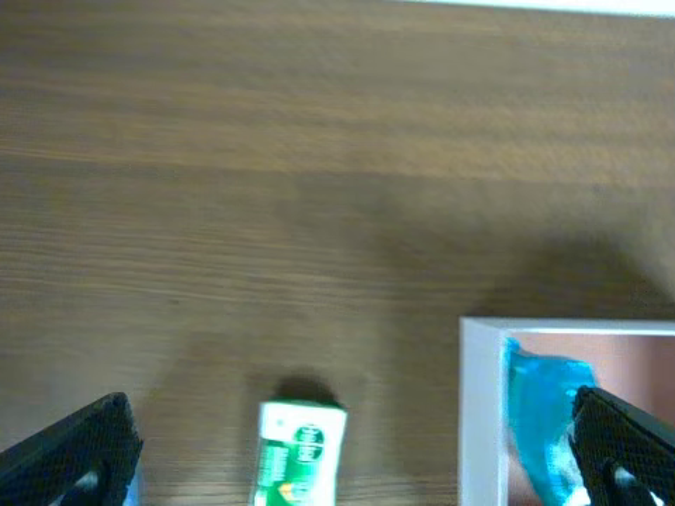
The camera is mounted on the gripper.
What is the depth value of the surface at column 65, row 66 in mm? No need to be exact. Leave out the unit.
377
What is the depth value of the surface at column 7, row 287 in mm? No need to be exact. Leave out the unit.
363
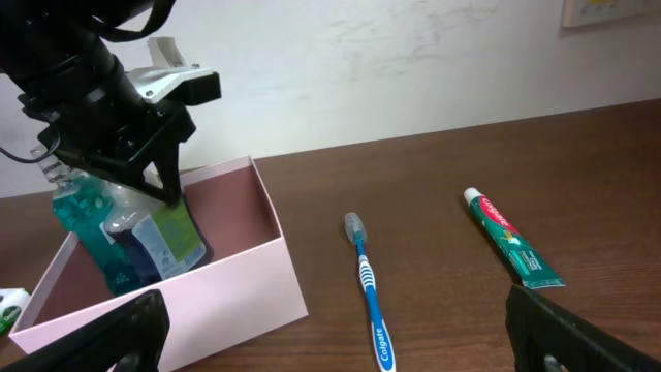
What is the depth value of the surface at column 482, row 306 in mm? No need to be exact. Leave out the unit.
277
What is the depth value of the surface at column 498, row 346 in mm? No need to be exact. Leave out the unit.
245
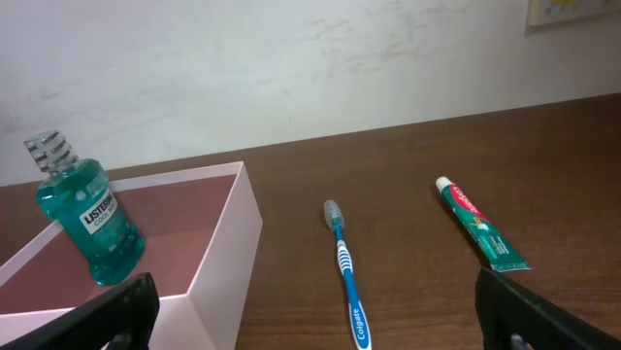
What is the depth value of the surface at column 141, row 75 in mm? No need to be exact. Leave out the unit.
580
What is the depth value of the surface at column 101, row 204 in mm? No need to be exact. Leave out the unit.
328
